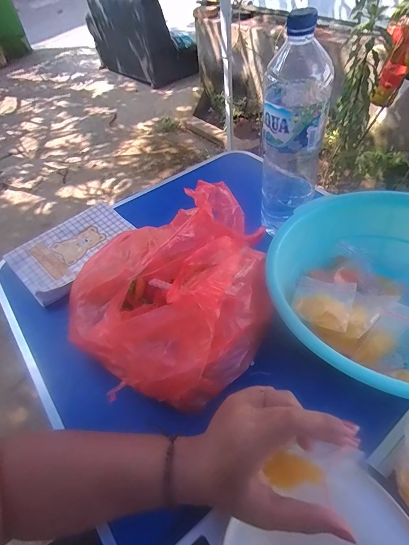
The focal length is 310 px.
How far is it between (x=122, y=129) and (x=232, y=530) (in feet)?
7.838

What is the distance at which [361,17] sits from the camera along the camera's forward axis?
1.096m

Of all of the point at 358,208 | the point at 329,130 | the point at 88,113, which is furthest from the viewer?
the point at 88,113

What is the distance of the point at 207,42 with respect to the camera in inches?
80.48

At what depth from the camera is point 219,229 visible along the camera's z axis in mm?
420

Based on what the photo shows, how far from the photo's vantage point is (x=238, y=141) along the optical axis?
1.967 m

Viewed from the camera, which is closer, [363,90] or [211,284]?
[211,284]

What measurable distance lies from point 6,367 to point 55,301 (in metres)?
0.874

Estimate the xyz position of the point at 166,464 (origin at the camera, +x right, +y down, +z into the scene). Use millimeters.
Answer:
(-33, 168, 274)

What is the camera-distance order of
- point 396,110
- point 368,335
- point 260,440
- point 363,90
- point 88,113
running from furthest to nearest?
point 88,113, point 396,110, point 363,90, point 368,335, point 260,440

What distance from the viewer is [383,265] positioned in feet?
1.595

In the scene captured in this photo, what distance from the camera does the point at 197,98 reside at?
2.272 m

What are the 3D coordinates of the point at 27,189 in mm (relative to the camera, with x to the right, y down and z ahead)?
(-1059, -495, 1873)

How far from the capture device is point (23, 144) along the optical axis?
7.075 ft

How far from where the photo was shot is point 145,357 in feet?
1.064

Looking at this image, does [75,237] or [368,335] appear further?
[75,237]

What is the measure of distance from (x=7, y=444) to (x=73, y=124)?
241.7 centimetres

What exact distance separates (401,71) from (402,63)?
27 millimetres

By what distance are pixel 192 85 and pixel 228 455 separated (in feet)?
8.829

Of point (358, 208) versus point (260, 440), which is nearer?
point (260, 440)

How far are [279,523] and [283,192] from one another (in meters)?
0.464

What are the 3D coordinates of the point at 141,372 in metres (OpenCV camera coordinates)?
(-0.067, 0.105, 0.329)

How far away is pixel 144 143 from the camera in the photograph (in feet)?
6.971
